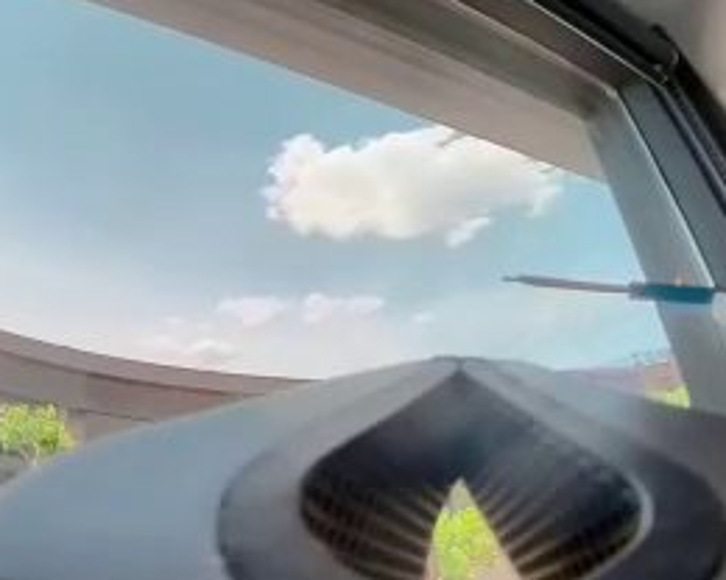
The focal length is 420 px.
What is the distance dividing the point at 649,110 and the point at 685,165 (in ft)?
0.367

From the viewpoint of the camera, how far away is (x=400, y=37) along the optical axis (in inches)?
17.28

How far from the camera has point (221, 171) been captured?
38.6cm

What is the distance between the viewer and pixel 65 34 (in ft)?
1.050

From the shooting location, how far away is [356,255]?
1.424 feet

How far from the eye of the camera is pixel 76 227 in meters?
0.345

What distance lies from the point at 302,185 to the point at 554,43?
1.289 feet

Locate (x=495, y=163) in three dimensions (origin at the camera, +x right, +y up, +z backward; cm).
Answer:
(16.2, 15.3, -48.5)

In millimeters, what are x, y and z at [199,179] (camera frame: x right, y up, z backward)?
(-153, 95, -379)

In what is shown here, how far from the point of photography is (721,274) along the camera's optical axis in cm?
41.4

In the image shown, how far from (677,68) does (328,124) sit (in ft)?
1.776

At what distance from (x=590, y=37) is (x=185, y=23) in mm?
471

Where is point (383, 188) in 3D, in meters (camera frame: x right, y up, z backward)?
(0.020, 0.106, -0.439)

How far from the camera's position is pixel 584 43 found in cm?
42.7

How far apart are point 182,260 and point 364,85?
260 mm

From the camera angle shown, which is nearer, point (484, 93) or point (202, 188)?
point (202, 188)

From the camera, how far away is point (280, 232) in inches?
16.07

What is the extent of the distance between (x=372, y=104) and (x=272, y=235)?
17.9cm

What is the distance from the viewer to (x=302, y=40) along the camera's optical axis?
1.320 ft
